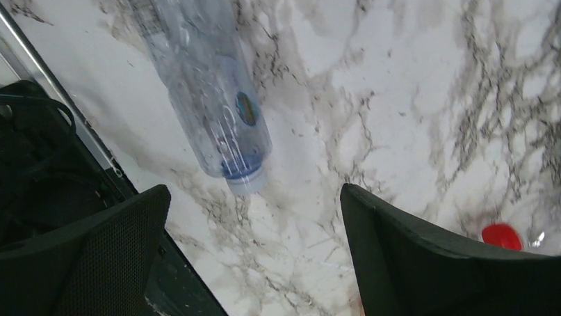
In the photo, is the red cap at pixel [500, 236] right or left of the bottle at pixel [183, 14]? -> Right
To get the red cap at pixel [500, 236] to the bottle, which way does it have to go in the frame: down or up? -> Up
Moving the gripper 1.2 in ahead, are its fingertips carried past the red cap at pixel [500, 236]? True or false? -> False
